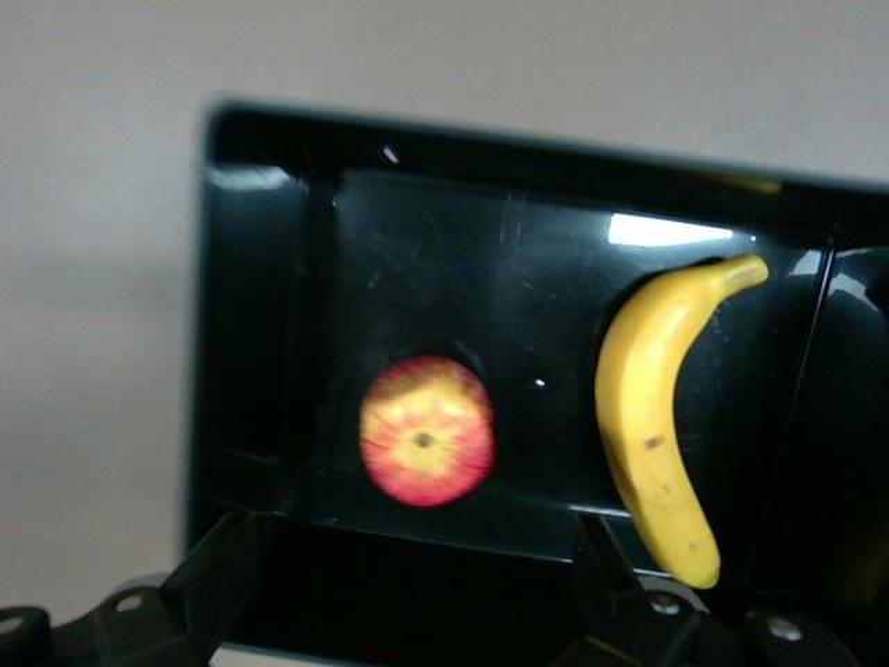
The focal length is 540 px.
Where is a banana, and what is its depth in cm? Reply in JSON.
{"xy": [653, 332], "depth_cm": 27.4}
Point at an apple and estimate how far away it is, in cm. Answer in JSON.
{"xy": [427, 416], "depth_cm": 25.5}
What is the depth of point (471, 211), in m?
0.305
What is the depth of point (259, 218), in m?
0.263
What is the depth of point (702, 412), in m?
0.317
